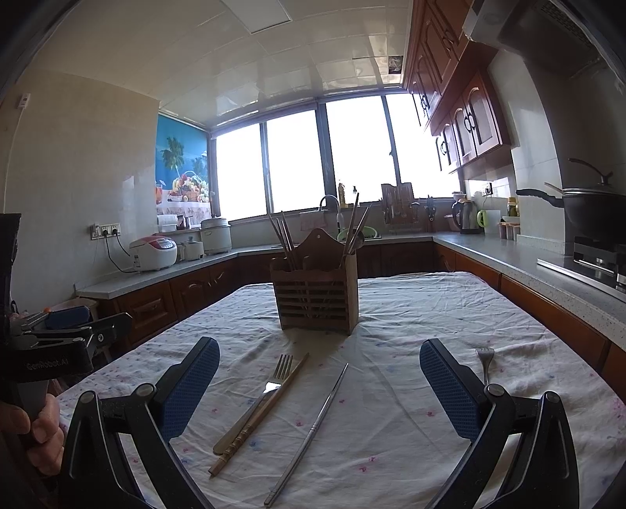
From the viewpoint of this photo, the surface at (181, 140) is 1.95 m away.
The Euclidean distance from the surface at (432, 349) to the surface at (157, 215) measures 2.08 m.
Of the surface at (143, 216) and the surface at (293, 189), the lower depth value goes to the surface at (143, 216).
In this image, the depth of the surface at (287, 177) is roughly 2.38 m.
The distance separating the surface at (181, 140) and the surface at (293, 189) is roughly 1.34 m.
The camera is separated from the surface at (432, 349) by 0.10 m.
The estimated depth of the surface at (275, 77) from the camera is 1.61 m.
